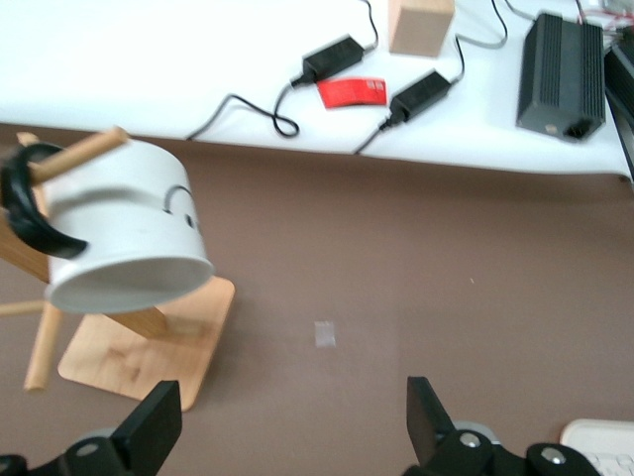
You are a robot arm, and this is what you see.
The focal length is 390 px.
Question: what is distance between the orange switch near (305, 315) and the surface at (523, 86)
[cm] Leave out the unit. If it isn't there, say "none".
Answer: none

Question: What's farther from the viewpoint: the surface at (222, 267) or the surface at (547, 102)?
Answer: surface at (547, 102)

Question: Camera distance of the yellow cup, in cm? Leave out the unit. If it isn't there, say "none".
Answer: none

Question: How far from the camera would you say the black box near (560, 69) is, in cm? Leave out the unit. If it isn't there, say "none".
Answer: 64.3

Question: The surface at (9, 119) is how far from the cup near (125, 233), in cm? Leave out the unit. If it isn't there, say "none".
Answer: 56.4

